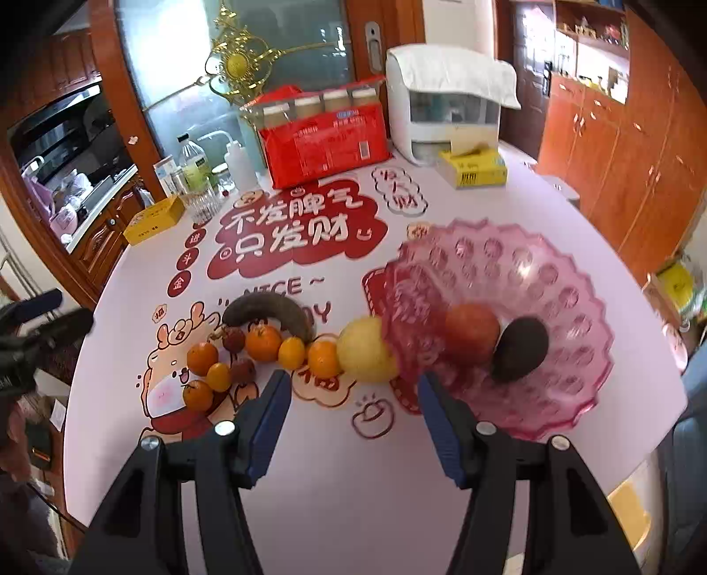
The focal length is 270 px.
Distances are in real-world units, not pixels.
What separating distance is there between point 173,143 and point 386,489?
0.92 meters

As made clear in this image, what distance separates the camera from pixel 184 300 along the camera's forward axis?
0.40m

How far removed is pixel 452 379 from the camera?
27.1 centimetres

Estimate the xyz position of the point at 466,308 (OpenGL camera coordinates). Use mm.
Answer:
(113, -4, -257)

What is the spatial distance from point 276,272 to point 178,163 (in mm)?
568

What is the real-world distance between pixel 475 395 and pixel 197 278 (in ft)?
1.53

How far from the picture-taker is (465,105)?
0.45 meters

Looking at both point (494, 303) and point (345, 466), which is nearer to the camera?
point (345, 466)

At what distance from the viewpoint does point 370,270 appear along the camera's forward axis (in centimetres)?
38.5

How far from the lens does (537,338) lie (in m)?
0.23

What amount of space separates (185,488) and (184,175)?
693mm

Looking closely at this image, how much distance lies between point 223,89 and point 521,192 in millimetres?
783

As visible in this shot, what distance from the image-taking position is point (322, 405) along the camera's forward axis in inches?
10.85

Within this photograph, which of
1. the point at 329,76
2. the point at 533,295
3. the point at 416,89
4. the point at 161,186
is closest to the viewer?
the point at 533,295

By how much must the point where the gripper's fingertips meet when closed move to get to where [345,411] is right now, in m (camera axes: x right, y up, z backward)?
(-0.010, -0.076, -0.140)

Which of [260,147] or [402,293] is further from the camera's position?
[260,147]

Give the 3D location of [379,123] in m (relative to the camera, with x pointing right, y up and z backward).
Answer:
(0.059, 0.417, -0.520)

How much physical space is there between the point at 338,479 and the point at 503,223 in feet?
1.55

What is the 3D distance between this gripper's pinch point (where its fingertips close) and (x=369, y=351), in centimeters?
10.8

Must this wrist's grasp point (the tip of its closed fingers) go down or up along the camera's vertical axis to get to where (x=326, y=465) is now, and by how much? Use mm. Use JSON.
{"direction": "down", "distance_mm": 125}

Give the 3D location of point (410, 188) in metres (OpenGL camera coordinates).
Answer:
(0.116, 0.240, -0.512)

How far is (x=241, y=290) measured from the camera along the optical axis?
0.39 m

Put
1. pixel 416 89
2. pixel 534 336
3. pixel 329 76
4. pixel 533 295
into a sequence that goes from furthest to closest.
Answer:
pixel 329 76 > pixel 416 89 > pixel 533 295 > pixel 534 336

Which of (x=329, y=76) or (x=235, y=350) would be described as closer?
(x=235, y=350)

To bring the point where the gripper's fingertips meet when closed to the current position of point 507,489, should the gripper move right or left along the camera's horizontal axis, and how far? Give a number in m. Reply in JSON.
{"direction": "right", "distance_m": 0.036}

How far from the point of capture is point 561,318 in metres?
0.27

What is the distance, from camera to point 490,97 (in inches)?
15.73
